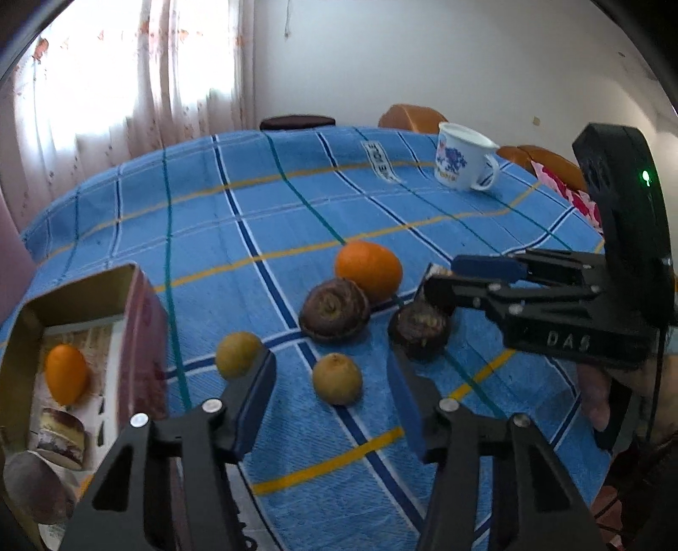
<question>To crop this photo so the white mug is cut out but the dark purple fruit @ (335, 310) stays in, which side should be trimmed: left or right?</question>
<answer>right</answer>
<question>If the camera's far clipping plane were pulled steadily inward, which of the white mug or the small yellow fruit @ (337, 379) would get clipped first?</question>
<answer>the white mug</answer>
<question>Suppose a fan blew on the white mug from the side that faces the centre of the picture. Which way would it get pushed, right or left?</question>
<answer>right</answer>
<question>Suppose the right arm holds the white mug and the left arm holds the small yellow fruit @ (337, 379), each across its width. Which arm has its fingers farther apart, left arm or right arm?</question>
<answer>right arm</answer>
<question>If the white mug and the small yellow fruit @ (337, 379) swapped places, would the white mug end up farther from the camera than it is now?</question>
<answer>no</answer>
